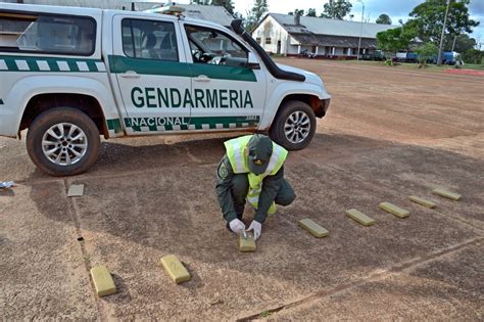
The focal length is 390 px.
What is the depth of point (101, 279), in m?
2.699
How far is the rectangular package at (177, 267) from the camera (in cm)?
286.9
